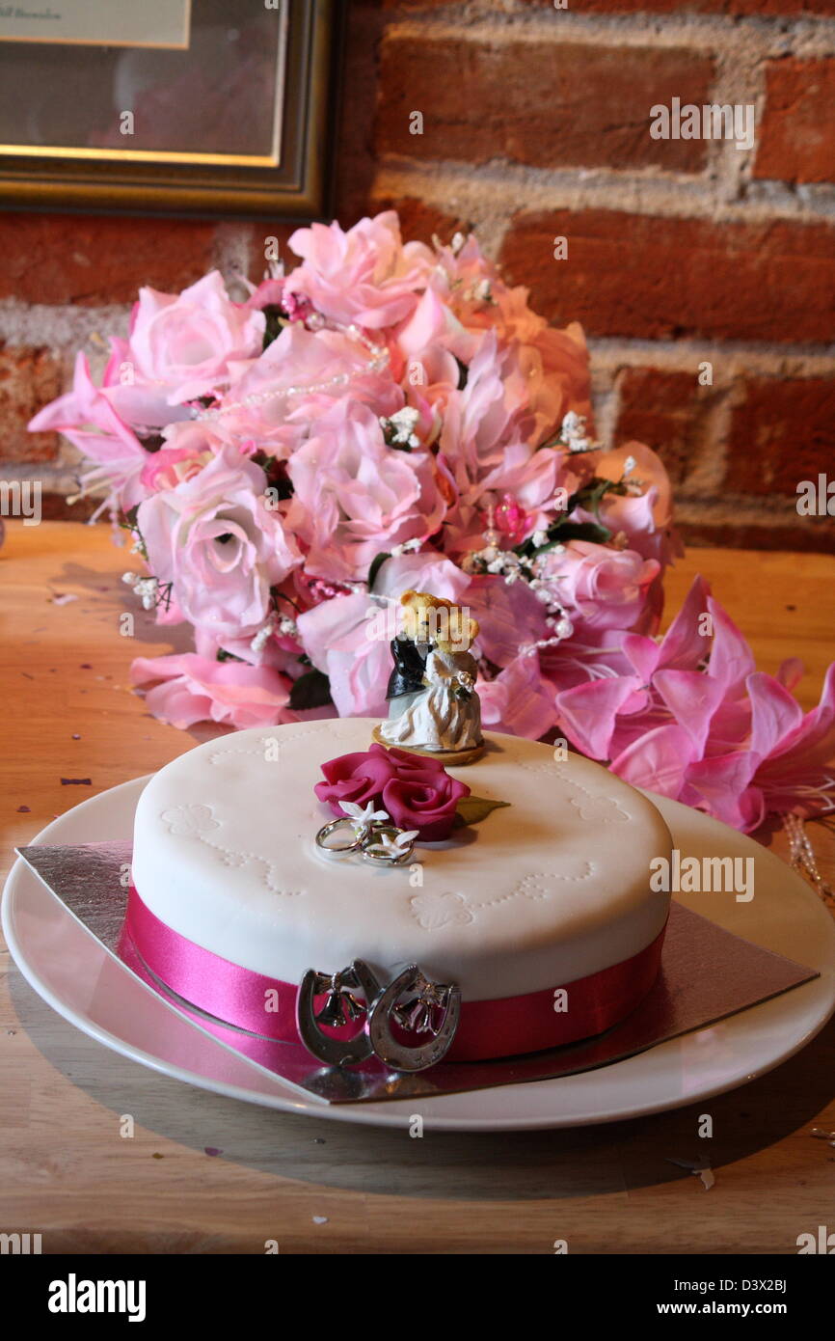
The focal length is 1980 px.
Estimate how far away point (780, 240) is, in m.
1.372
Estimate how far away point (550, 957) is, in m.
0.703
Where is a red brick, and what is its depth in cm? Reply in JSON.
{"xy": [538, 100], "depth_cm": 133.2}
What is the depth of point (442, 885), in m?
0.711
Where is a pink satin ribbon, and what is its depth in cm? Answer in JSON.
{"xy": [474, 1021], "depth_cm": 69.9}
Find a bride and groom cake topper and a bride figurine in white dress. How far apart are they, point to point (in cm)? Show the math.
Bride and groom cake topper: at (433, 681), depth ≈ 81.8 cm
Bride figurine in white dress: at (443, 700), depth ≈ 81.6 cm
Gap across the image ≈ 0.9 cm
Depth gap = 81.8 - 81.6 = 0.2 cm
Distance = sqrt(gap across the image^2 + depth gap^2) = sqrt(0.9^2 + 0.2^2) = 0.9 cm
